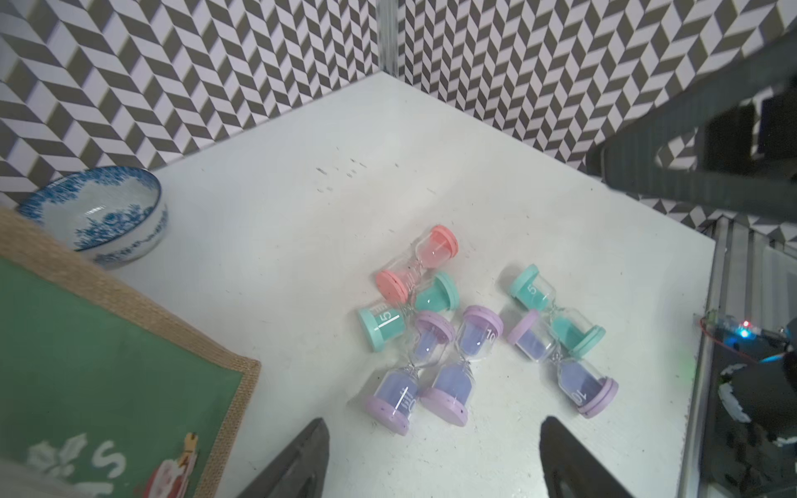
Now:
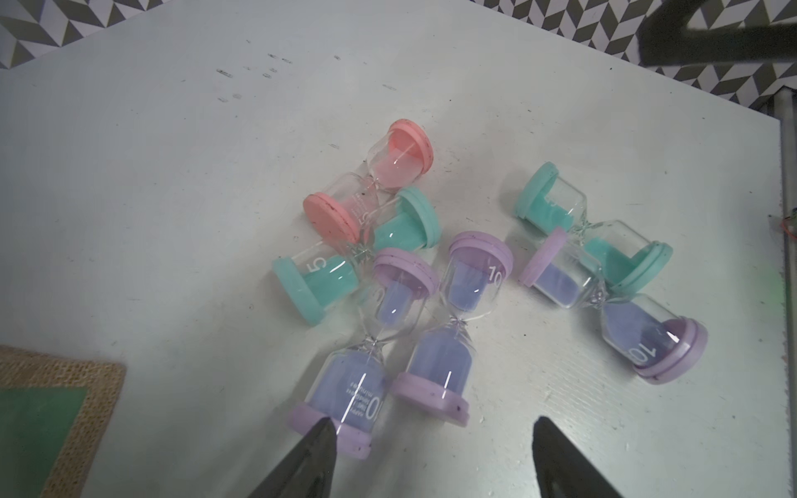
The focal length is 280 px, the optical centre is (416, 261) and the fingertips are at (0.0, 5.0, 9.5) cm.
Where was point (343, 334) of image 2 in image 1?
[391, 361]
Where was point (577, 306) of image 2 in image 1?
[543, 361]
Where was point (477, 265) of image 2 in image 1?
[480, 326]
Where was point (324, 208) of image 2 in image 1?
[390, 281]
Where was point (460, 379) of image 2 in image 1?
[463, 395]
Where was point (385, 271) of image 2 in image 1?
[423, 324]
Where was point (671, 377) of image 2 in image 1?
[594, 414]
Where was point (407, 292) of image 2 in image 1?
[434, 338]
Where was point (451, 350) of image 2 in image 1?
[460, 379]
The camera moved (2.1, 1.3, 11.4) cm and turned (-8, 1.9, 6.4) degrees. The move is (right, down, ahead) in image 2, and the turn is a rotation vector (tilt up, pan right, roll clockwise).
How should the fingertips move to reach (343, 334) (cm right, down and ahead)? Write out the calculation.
In image 1: (391, 361)
Lens distortion: small
With the camera's turn undone = (391, 361) rotated by (8, -1.9, -6.4) degrees = (392, 322)
Shift in x = 392 − 343 = 49 px
Pixels from centre = 392 − 416 = -24 px
Depth = (focal length × move right − pixels from centre × move ahead) / shift = (280 × 2.1 − (-24) × 11.4) / 49 = (588 − (-273.6)) / 49 = 861.6 / 49 = 17.6 cm
Right of the camera ≈ -4.6 cm
Down from the camera ≈ 4.3 cm
Offset = (right, down, depth) − fingertips = (-4.6, 4.3, 17.6) − (0.0, 5.0, 9.5) = (-4.6, -0.7, 8.1) cm
Between the fingers? no
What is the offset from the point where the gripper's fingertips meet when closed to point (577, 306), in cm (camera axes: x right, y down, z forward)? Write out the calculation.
In image 1: (543, 361)
Lens distortion: small
With the camera's turn undone = (543, 361) rotated by (8, -1.9, -6.4) degrees = (535, 304)
Shift in x = 535 − 577 = -42 px
Pixels from centre = 535 − 416 = 119 px
Depth = (focal length × move right − pixels from centre × move ahead) / shift = (280 × 2.1 − 119 × 11.4) / (-42) = (588 − 1356.6) / (-42) = -768.6 / (-42) = 18.3 cm
Right of the camera ≈ 10.5 cm
Down from the camera ≈ 2.7 cm
Offset = (right, down, depth) − fingertips = (10.5, 2.7, 18.3) − (0.0, 5.0, 9.5) = (10.5, -2.3, 8.8) cm
Between the fingers? no
